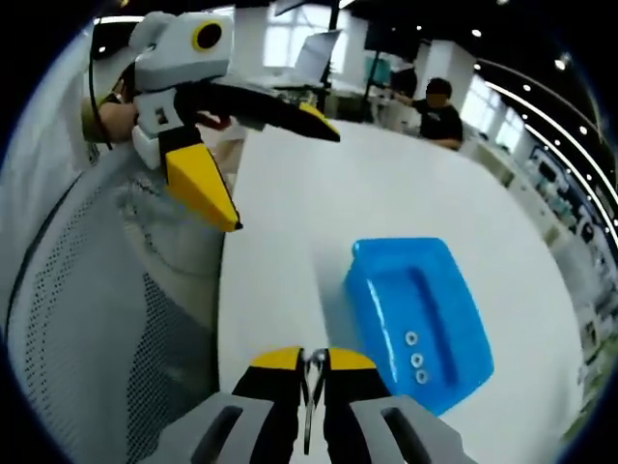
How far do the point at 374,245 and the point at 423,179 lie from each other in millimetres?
353

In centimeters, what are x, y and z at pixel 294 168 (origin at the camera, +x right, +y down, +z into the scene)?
(-3.0, -14.0, 35.0)

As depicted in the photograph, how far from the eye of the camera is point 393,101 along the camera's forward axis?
1.595 meters

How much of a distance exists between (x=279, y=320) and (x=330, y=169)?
28.9cm

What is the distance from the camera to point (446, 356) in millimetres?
167

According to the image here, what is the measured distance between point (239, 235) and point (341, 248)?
125 millimetres

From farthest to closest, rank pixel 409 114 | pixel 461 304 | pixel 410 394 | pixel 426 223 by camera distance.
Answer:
pixel 409 114 > pixel 426 223 > pixel 461 304 > pixel 410 394

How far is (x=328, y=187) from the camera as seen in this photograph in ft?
1.075

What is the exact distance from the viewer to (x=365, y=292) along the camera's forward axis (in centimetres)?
16.7

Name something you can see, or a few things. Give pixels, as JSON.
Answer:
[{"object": "mesh chair", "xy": [107, 349]}]

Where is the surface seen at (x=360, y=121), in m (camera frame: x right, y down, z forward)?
(0.483, -1.229, 1.701)

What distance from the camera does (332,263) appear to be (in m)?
0.233

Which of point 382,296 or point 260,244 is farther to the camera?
point 260,244

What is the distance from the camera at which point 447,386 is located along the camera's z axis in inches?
5.72

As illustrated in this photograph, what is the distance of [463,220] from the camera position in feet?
1.135

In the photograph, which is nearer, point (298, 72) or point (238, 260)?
point (238, 260)

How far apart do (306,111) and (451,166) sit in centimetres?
66.5

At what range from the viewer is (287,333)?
0.176m
